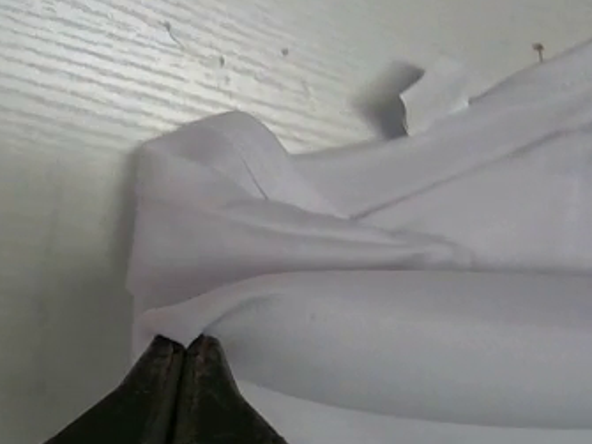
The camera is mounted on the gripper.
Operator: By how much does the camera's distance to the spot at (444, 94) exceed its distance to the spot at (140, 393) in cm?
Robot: 13.4
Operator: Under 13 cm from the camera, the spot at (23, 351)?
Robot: nope
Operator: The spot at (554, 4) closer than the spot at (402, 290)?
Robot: nope
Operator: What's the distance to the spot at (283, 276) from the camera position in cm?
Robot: 19.4
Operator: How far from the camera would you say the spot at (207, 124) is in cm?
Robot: 21.5
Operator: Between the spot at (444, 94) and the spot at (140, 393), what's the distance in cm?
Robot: 16.6
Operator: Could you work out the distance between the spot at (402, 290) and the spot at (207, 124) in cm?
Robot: 7.7
